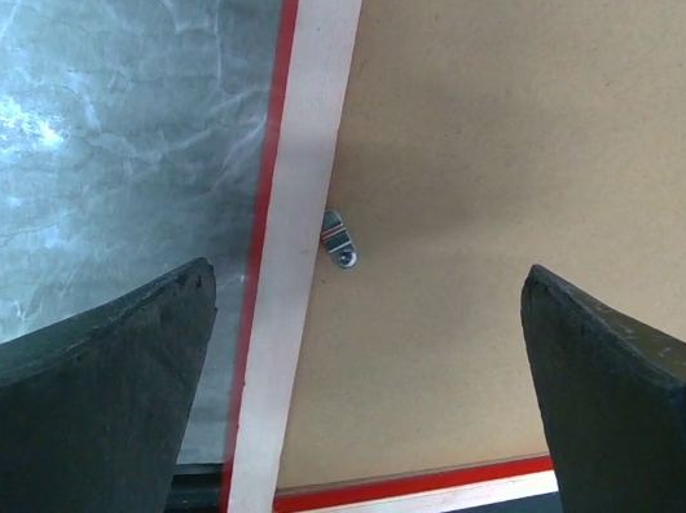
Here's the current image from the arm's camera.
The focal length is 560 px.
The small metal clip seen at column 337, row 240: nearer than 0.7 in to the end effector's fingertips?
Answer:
No.
